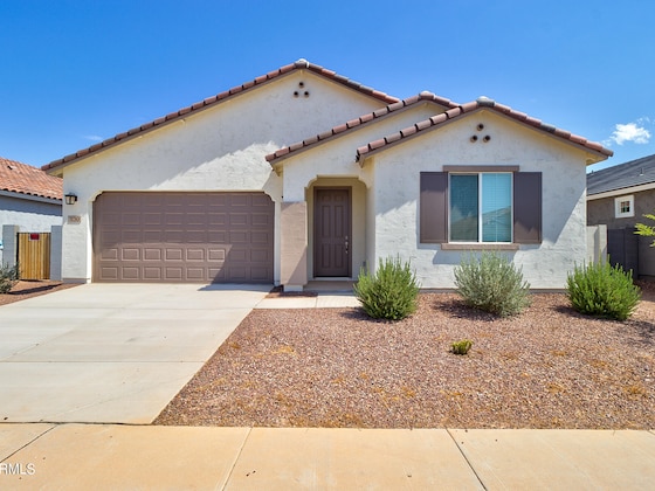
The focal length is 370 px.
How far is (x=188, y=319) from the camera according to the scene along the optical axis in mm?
6582

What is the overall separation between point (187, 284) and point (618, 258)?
1386 cm

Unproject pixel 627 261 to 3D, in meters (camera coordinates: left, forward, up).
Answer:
(-9.94, 12.34, -0.52)

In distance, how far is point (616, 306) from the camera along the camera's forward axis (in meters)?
6.27

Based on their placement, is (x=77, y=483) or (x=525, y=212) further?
(x=525, y=212)

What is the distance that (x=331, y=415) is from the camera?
3.29 meters

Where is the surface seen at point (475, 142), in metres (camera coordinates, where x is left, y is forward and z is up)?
(-3.35, 8.42, 2.34)

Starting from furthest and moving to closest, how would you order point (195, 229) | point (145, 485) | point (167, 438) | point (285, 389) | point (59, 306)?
point (195, 229)
point (59, 306)
point (285, 389)
point (167, 438)
point (145, 485)

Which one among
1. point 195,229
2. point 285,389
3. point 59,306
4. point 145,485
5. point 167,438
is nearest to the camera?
point 145,485

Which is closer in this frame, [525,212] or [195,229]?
[525,212]

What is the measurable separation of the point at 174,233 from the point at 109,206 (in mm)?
2101

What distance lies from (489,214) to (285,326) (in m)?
5.36

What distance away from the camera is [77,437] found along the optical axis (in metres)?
2.96

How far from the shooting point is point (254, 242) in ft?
35.7

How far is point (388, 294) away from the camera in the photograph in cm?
623

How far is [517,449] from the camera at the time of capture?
9.29 feet

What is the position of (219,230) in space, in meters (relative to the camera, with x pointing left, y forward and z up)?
(3.17, 10.89, 0.43)

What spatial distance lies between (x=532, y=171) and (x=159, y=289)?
964 centimetres

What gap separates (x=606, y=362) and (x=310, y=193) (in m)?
8.13

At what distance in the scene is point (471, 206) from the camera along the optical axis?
8.41m

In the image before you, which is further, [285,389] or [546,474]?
[285,389]

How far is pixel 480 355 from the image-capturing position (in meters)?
4.66

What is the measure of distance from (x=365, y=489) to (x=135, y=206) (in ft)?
35.2
